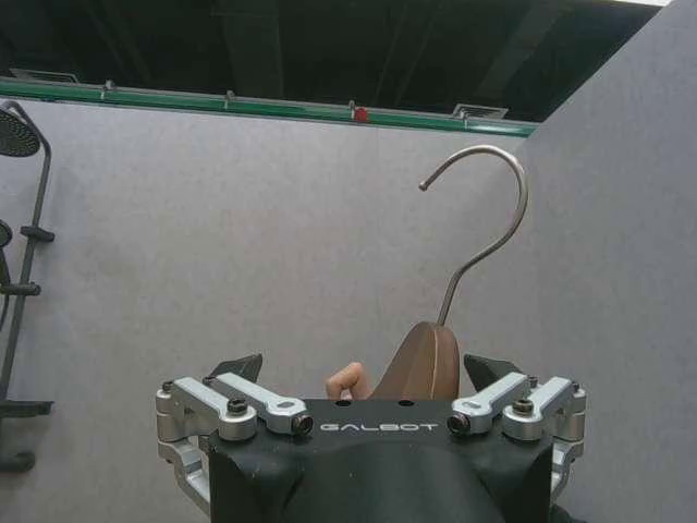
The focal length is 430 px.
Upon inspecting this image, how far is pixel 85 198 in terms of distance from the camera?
4.932ft

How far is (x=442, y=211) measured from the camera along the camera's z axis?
1.659 metres

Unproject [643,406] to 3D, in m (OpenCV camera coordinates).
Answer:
(0.798, 0.381, 1.126)

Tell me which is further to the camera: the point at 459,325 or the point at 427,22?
the point at 427,22

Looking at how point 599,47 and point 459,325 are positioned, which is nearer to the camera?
point 459,325

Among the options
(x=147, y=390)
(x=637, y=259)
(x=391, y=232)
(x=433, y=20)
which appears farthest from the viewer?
(x=433, y=20)

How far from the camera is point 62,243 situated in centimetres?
146.0

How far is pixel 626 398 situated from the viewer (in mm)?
1182

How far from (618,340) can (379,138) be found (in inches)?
42.51

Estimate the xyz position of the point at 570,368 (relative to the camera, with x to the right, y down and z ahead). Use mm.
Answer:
(765, 354, 1431)

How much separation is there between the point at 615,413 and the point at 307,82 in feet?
13.601

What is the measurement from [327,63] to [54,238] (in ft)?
11.277

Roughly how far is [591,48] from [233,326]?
4.335 meters

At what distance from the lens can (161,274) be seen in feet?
4.850

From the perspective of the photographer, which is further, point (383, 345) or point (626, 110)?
point (383, 345)

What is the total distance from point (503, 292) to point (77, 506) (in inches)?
62.54

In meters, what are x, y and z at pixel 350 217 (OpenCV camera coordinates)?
(0.025, -0.176, 1.609)

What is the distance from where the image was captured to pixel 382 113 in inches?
140.46

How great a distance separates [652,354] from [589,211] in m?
0.483

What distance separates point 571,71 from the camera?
428.8 cm

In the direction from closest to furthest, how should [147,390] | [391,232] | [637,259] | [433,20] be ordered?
[637,259]
[147,390]
[391,232]
[433,20]

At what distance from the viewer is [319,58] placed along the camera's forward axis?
162.35 inches

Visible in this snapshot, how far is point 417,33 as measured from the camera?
3803 mm
